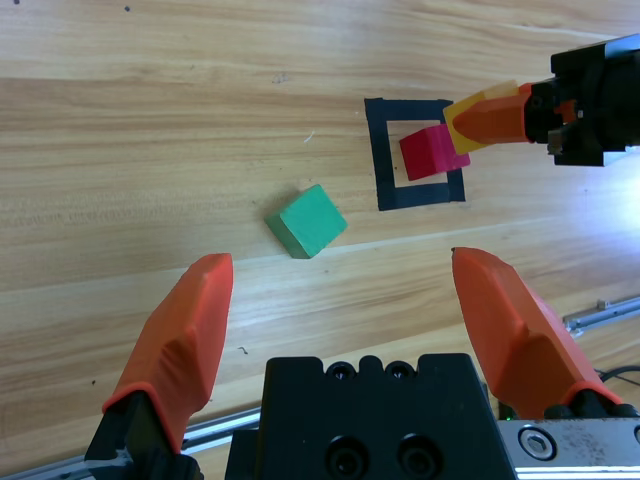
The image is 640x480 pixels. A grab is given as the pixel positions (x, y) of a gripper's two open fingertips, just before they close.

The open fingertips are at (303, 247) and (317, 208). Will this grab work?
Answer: No

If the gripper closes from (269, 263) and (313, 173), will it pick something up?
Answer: Yes

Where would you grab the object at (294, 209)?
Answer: [[277, 186], [331, 251]]

